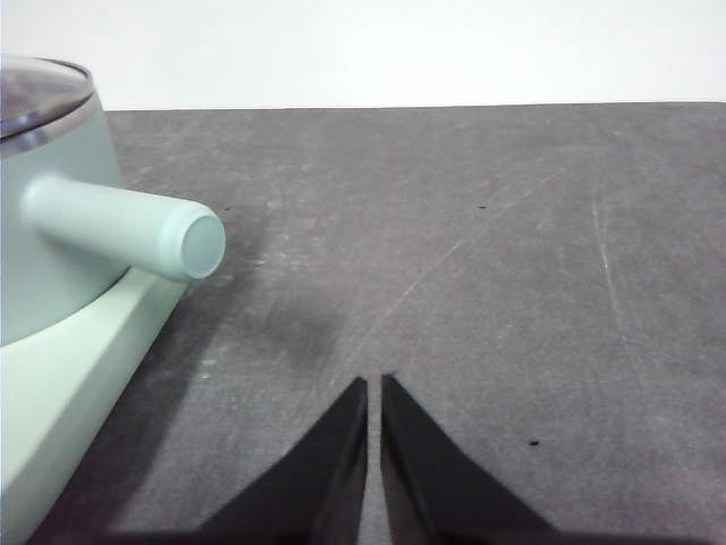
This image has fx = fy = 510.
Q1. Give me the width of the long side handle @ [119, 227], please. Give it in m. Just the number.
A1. 0.028

